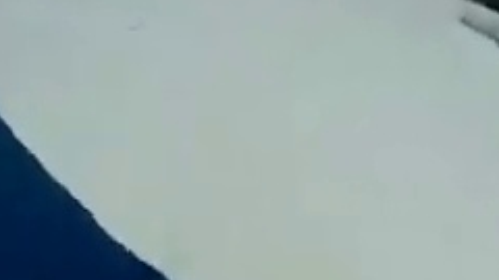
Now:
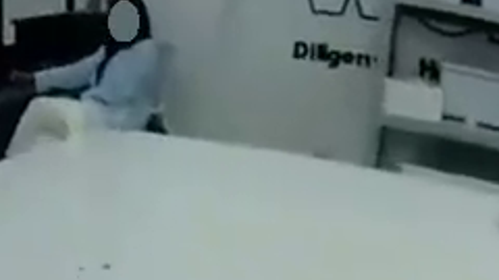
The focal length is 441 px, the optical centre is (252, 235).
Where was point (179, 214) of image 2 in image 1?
out of view
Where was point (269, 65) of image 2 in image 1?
out of view
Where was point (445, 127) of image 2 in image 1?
out of view
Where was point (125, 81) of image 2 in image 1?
out of view
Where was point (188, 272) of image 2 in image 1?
out of view
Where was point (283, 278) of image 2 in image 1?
out of view
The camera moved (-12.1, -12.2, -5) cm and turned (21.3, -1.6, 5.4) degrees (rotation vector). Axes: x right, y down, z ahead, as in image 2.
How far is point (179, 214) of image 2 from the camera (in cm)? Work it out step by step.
In image 1: out of view, so can't triangulate
Estimated depth ≈ 64.7 cm
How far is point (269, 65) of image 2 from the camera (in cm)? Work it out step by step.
In image 1: out of view, so can't triangulate
Estimated depth ≈ 252.9 cm
